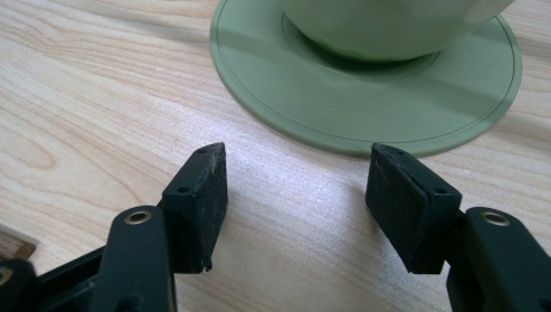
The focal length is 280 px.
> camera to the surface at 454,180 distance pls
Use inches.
4.4 in.
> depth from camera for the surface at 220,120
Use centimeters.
12.6 cm.
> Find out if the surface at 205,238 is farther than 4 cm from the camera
Yes.
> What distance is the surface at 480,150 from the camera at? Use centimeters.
11.8 cm.
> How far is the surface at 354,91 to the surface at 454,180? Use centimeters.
5.5 cm.
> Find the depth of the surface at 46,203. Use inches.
4.2 in.
